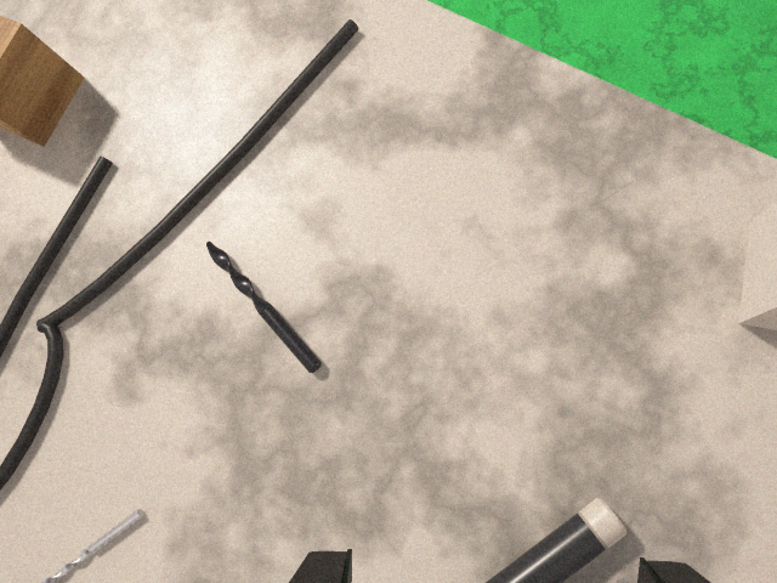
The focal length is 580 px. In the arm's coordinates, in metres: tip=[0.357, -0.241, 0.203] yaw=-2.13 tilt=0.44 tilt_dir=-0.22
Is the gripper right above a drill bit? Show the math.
Drill bit: pixel (267, 311)
Going straight down, the gripper lands at: (493, 498)
Error right in the picture ≈ -0.089 m
Error up in the picture ≈ 0.068 m
Picture right, in the arm's axes = (cos(yaw), sin(yaw)) = (cos(-2.13), sin(-2.13)) = (-0.531, -0.848)
Picture up, in the arm's axes = (-sin(yaw), cos(yaw)) = (0.848, -0.531)
Move = error right · picture right + error up · picture up = -0.089 · (-0.531, -0.848) + 0.068 · (0.848, -0.531) = (0.105, 0.039) m
New position = tip + move = (0.357, -0.241) + (0.105, 0.039) = (0.462, -0.202) m
Distance to move = √(0.105² + 0.039²) = 0.112 m
Lined up (within 0.02 m)? 0.112 ≥ 0.02, so no
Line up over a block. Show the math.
Block: pixel (32, 84)
Going straight down, the gripper lands at: (493, 498)
Error right in the picture ≈ -0.204 m
Error up in the picture ≈ 0.171 m
Picture right, in the arm's axes = (cos(yaw), sin(yaw)) = (cos(-2.13), sin(-2.13)) = (-0.531, -0.848)
Picture up, in the arm's axes = (-sin(yaw), cos(yaw)) = (0.848, -0.531)
Move = error right · picture right + error up · picture up = -0.204 · (-0.531, -0.848) + 0.171 · (0.848, -0.531) = (0.253, 0.082) m
New position = tip + move = (0.357, -0.241) + (0.253, 0.082) = (0.610, -0.159) m
Distance to move = √(0.253² + 0.082²) = 0.266 m
Already lined up (within 0.02 m)? 0.266 ≥ 0.02, so no
